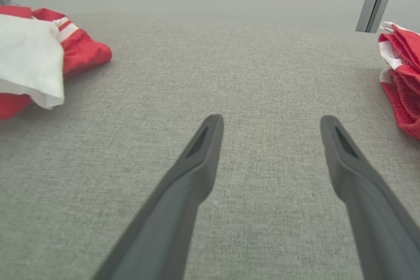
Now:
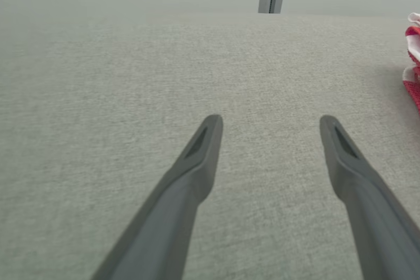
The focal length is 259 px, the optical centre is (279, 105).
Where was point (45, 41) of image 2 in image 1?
[226, 37]
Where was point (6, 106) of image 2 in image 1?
[217, 73]
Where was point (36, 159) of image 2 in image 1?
[244, 105]
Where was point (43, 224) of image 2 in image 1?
[256, 138]
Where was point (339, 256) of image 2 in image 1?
out of view
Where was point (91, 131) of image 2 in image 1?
[271, 95]
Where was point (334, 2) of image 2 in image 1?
out of view
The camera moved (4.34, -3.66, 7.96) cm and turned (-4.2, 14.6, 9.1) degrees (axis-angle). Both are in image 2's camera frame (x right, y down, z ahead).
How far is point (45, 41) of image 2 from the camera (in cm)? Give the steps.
In image 1: (226, 37)
Lens distortion: too large to triangulate
Depth ~ 22.4 cm
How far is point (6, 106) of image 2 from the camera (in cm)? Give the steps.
In image 1: (217, 73)
Lens distortion: too large to triangulate
Depth ~ 16.0 cm
